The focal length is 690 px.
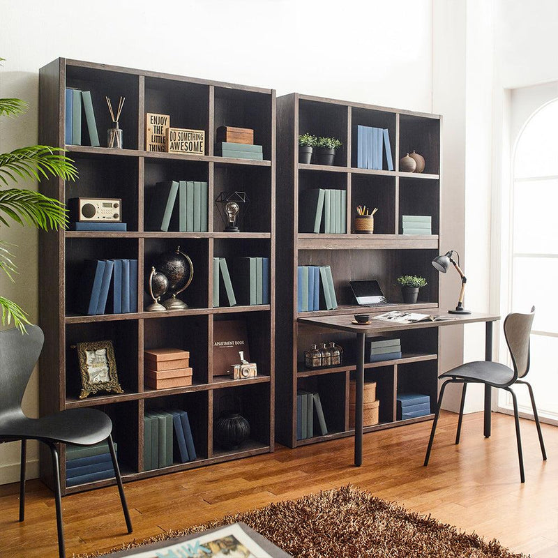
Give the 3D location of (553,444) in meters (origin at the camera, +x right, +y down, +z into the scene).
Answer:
(1.72, 1.04, 4.30)

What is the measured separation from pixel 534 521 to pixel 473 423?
1732 millimetres

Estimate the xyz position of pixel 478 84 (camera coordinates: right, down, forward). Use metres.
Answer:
(1.49, -1.45, 5.11)

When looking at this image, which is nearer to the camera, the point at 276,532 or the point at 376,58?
the point at 276,532

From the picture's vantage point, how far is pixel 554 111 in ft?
16.0

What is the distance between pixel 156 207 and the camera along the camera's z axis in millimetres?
3795

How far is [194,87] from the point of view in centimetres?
381

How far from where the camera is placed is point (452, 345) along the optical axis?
5.17 metres

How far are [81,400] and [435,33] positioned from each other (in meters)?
3.78

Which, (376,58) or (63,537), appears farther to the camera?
(376,58)

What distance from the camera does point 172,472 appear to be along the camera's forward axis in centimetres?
377

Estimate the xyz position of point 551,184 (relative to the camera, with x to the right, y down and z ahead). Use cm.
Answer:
(194, -67, 490)

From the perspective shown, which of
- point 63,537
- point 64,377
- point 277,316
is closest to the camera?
point 63,537

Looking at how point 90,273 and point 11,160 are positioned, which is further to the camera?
point 90,273

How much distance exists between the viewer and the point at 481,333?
17.0 ft

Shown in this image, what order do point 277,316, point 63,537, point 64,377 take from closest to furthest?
point 63,537
point 64,377
point 277,316

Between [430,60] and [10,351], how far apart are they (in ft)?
12.5

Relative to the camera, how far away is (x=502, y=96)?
509cm

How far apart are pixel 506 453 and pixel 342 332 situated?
4.34 ft

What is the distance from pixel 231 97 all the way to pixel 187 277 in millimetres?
1130

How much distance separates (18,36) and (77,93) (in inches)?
18.2

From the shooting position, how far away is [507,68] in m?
5.04

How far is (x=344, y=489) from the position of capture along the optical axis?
3414mm
